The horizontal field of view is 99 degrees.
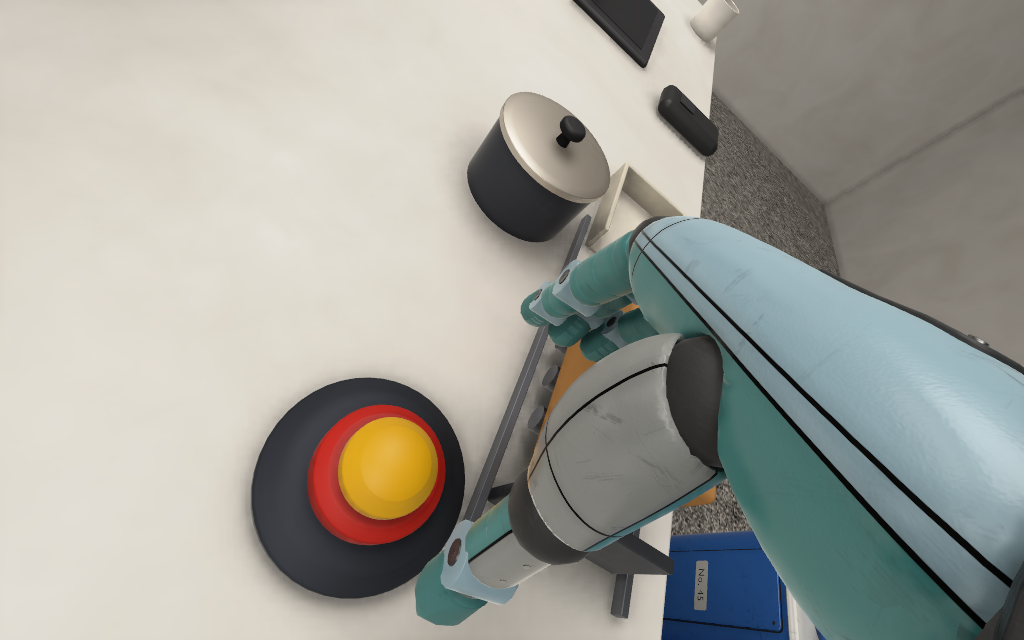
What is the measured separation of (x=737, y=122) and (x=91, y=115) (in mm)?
4338

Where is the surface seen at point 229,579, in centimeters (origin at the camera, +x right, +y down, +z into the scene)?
(-14.0, 12.9, 21.6)

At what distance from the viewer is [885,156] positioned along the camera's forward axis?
3.615 meters

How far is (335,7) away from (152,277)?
346 millimetres

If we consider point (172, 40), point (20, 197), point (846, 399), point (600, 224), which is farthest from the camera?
point (600, 224)

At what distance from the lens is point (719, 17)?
1122mm

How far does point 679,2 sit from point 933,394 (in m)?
1.529

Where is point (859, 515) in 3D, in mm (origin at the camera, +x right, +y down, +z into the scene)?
(42, 23, 52)

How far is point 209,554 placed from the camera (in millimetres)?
216

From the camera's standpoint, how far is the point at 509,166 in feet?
1.261

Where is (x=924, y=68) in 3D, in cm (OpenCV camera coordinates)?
(298.5, -182.0, 315.2)

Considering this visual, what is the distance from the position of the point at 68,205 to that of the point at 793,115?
4556 millimetres

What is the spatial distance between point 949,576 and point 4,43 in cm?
45.9

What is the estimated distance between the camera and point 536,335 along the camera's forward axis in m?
0.391

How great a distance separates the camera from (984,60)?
3.022 metres

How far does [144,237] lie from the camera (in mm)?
260

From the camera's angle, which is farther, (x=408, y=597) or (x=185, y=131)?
(x=185, y=131)

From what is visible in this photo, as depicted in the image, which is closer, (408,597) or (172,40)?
(408,597)

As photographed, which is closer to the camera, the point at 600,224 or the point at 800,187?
the point at 600,224

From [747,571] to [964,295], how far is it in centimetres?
303.4

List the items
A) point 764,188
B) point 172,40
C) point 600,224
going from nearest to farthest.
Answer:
point 172,40, point 600,224, point 764,188

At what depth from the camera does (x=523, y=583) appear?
29.3 centimetres

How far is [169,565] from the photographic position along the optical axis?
8.14 inches
